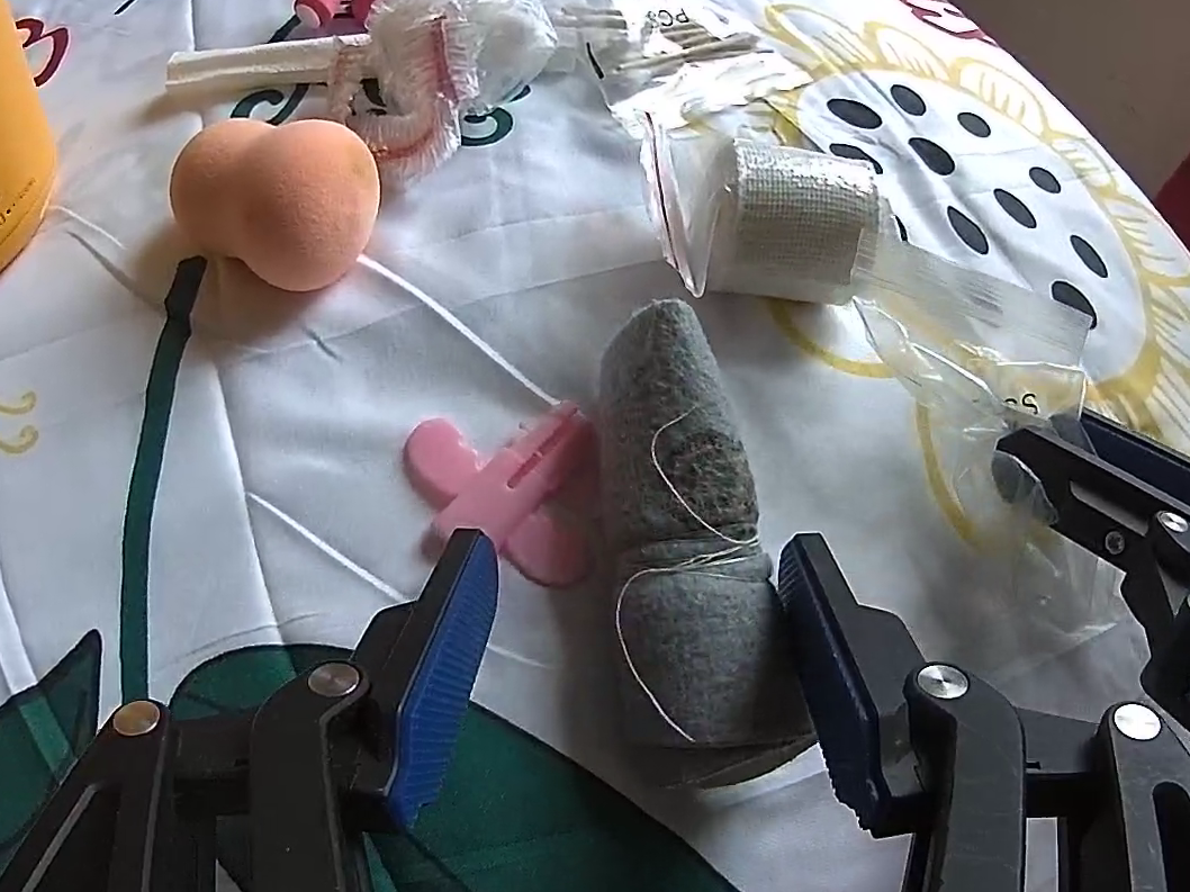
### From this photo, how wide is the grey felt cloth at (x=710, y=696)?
Approximately 1.0 in.

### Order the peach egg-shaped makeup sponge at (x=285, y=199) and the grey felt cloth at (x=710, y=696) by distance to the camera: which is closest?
The grey felt cloth.

